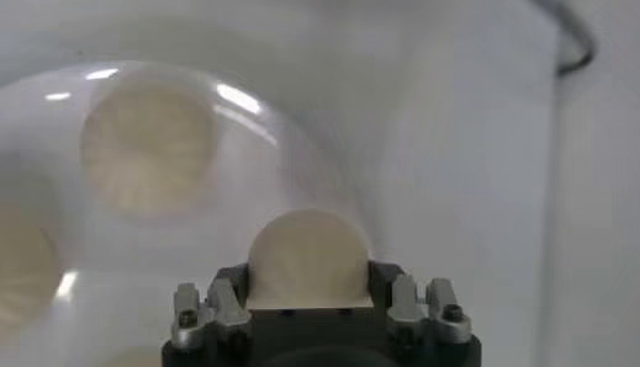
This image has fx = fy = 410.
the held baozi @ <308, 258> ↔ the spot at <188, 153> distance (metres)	0.114
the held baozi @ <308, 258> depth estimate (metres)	0.227
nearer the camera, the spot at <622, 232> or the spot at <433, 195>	spot at <433, 195>
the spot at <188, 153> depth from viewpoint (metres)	0.273
